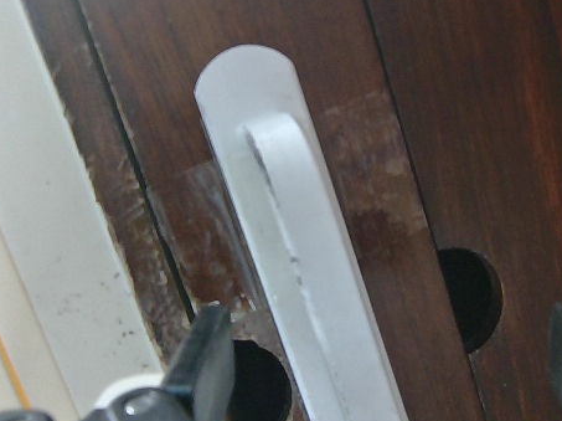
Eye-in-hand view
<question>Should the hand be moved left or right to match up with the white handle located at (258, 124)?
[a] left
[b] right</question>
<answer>[a]</answer>
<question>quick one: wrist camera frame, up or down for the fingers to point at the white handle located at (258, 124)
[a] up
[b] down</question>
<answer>[a]</answer>
